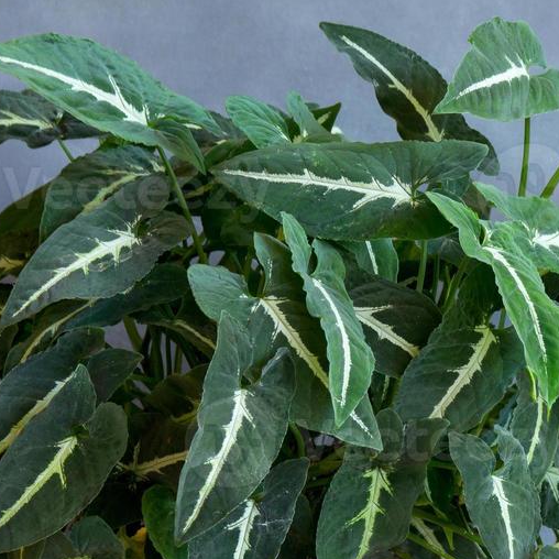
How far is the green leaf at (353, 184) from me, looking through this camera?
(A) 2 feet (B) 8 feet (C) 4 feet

C

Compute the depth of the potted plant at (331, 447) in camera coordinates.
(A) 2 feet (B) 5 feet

B

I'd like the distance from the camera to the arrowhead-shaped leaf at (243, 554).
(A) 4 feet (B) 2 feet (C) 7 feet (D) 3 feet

A

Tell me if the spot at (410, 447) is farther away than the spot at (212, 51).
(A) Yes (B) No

B

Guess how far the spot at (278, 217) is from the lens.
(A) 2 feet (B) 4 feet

B

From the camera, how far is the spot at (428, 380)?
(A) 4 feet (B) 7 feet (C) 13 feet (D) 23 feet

A

